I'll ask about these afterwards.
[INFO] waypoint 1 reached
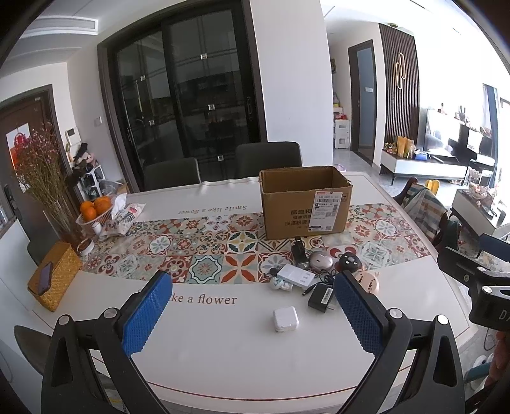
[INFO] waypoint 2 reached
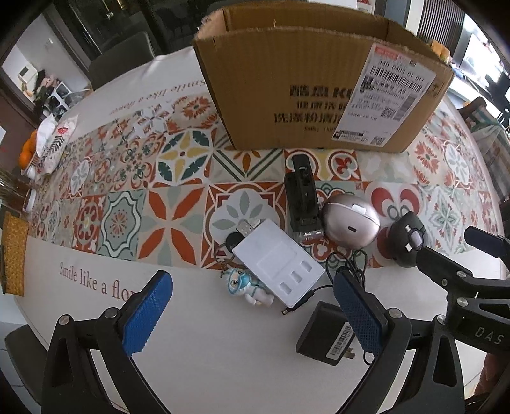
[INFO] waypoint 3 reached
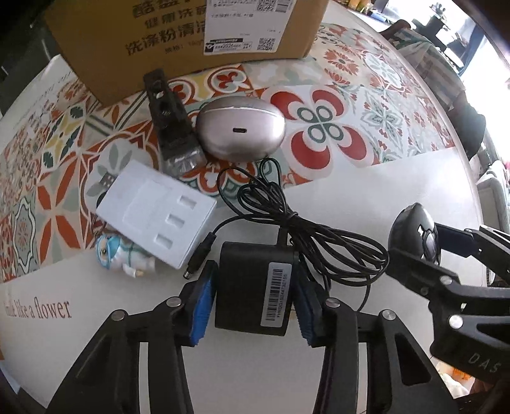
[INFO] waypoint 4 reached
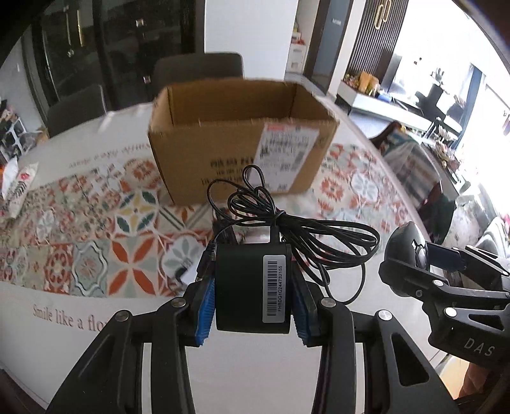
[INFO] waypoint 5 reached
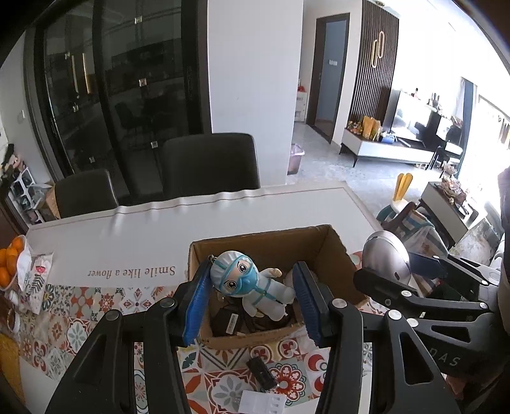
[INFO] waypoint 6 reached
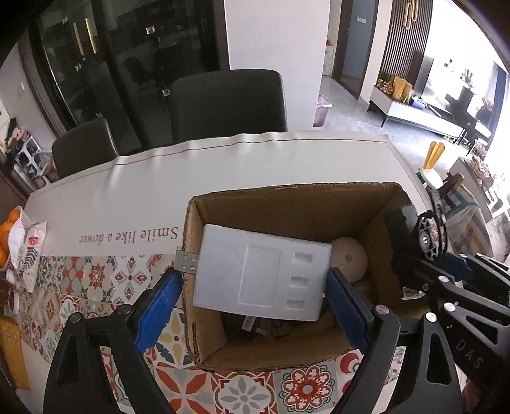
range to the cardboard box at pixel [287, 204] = 0.194 meters.
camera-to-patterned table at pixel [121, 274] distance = 0.285 meters.
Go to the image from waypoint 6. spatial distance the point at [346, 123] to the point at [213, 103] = 1.745 meters.
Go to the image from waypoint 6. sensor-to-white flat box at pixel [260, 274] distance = 0.102 meters.
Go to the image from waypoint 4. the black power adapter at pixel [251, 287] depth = 0.097 meters.
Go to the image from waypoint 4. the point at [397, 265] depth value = 0.101 meters.
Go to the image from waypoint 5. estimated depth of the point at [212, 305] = 0.349 meters.
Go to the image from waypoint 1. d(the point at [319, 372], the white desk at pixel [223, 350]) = 0.182 meters.
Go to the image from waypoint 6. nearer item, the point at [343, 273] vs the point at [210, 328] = The point at [210, 328].
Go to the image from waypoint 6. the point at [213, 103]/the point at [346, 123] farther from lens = The point at [346, 123].
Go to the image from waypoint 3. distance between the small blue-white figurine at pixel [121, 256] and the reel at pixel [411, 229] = 0.180 meters.
